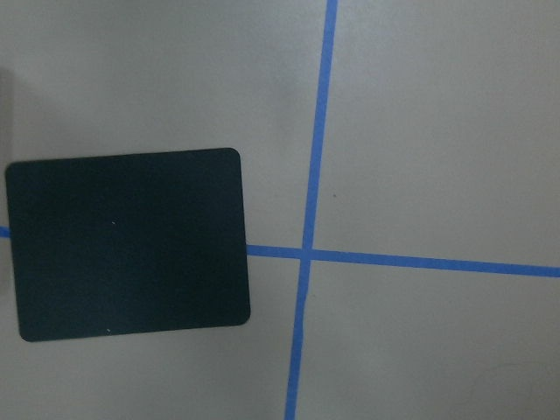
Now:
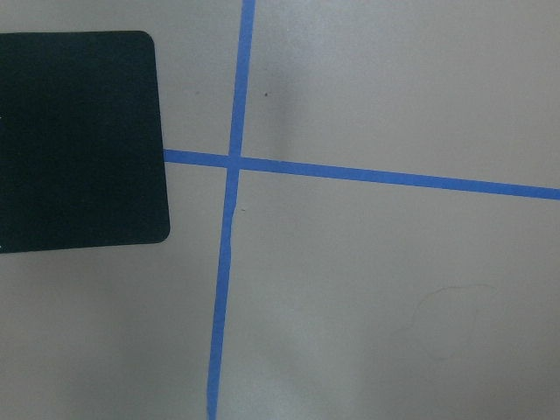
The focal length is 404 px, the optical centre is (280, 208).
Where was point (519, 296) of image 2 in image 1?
out of view
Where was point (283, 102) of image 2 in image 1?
[348, 202]
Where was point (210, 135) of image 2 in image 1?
[286, 231]
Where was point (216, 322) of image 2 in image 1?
[290, 396]
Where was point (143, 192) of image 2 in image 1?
[229, 281]
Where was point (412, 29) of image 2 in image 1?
[462, 134]
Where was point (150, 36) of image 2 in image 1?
[236, 151]
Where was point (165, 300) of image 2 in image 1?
[246, 376]
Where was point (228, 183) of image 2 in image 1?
[301, 272]
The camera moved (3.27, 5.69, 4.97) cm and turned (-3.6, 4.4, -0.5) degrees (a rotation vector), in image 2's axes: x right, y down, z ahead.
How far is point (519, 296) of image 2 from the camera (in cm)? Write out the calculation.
In image 1: out of view, so can't triangulate
Estimated depth ≈ 37.6 cm
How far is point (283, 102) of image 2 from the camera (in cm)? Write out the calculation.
In image 1: (348, 202)
Lens distortion: small
With the camera's turn undone = (348, 202) rotated by (3.6, -4.4, 0.5) degrees = (317, 177)
Parallax in y = 177 - 102 = 75 px
Pixels from centre = 177 - 208 = -31 px
Depth = (focal length · move down - pixels from centre · move ahead) / parallax = (404 · 5.69 - (-31) · 4.97) / 75 = (2298.76 - (-154.07)) / 75 = 2452.83 / 75 = 32.7 cm
